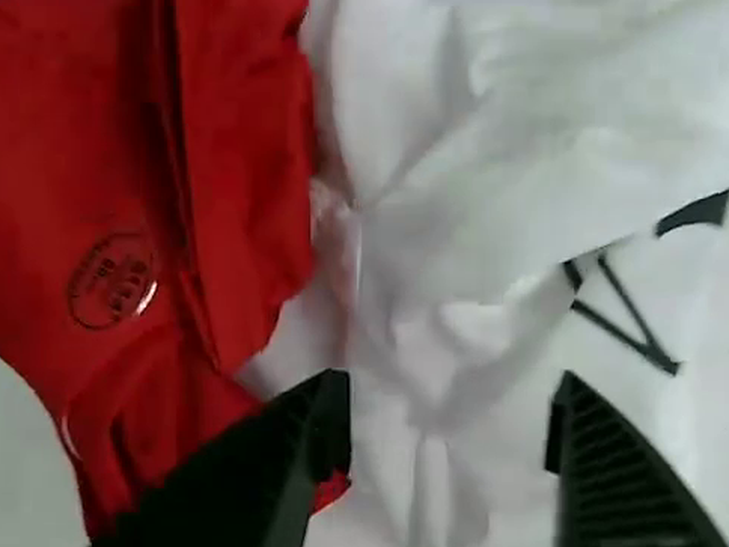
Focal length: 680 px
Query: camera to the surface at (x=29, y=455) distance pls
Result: About 27.5 centimeters.
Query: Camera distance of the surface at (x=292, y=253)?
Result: About 19.8 centimeters.
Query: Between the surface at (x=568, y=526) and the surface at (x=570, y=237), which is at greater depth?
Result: The surface at (x=570, y=237).
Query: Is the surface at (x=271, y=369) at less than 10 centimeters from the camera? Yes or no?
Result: No.
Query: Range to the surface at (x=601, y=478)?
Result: About 9.8 centimeters.
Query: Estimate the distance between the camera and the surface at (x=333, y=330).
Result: About 23.3 centimeters.
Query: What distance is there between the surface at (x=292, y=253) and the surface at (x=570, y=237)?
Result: About 8.1 centimeters.
